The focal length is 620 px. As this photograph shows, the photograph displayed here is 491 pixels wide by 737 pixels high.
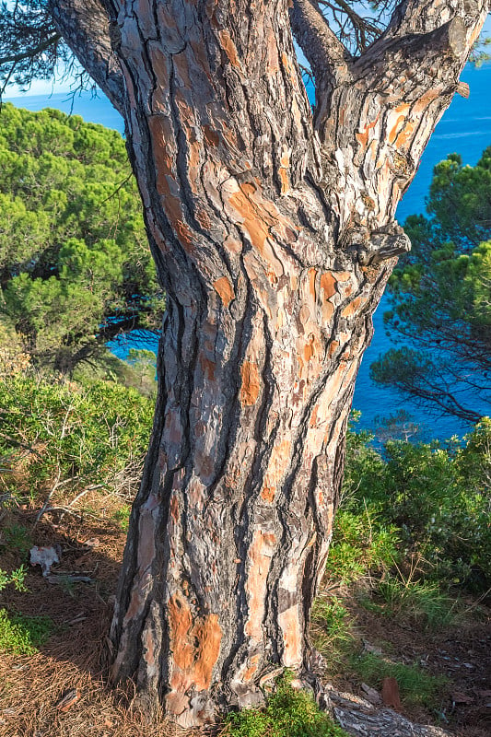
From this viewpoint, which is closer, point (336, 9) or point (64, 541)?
point (64, 541)

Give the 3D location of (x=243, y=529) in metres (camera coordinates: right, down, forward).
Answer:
(-0.01, 0.54, 2.08)

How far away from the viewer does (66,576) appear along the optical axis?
291cm

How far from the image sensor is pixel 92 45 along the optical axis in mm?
2574

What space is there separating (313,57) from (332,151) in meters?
0.66

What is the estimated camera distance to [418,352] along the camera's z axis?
982cm

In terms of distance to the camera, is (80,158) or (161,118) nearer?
(161,118)

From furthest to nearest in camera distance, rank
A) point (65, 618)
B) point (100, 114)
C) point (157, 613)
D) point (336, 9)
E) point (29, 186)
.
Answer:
point (100, 114) > point (29, 186) > point (336, 9) > point (65, 618) > point (157, 613)

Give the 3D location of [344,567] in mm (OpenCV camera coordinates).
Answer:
(539, 1076, 3379)

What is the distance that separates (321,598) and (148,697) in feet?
3.95

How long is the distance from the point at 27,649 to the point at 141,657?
1.80 ft

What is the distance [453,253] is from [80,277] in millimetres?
5890

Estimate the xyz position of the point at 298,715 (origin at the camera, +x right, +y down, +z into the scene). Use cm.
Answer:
(18, 121, 217)

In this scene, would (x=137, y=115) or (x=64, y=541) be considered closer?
(x=137, y=115)

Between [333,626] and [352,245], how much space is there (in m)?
1.89

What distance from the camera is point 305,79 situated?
402cm

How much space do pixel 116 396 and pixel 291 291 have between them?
310cm

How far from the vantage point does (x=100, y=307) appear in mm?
10711

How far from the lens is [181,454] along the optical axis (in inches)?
81.7

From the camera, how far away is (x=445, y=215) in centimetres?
980

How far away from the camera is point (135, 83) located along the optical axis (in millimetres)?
1815

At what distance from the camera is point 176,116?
1780mm

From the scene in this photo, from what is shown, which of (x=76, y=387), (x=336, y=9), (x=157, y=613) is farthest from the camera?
(x=76, y=387)
